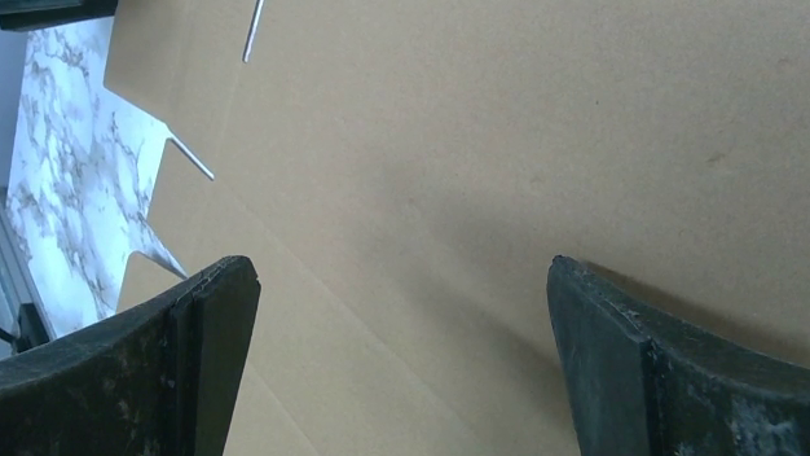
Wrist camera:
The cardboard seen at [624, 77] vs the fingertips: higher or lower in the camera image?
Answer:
Higher.
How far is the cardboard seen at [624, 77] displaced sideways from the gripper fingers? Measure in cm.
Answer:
5.7 centimetres right.
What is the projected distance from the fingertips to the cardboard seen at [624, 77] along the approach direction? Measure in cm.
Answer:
3.4 centimetres.
